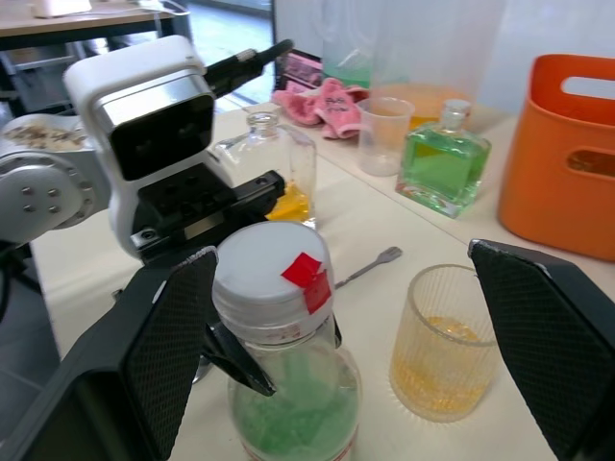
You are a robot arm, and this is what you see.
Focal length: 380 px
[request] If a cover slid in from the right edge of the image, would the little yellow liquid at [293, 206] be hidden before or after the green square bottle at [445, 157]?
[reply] after
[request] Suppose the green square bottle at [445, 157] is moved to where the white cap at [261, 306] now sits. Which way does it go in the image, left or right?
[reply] left
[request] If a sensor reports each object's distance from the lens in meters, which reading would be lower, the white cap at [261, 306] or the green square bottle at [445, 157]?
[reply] the white cap
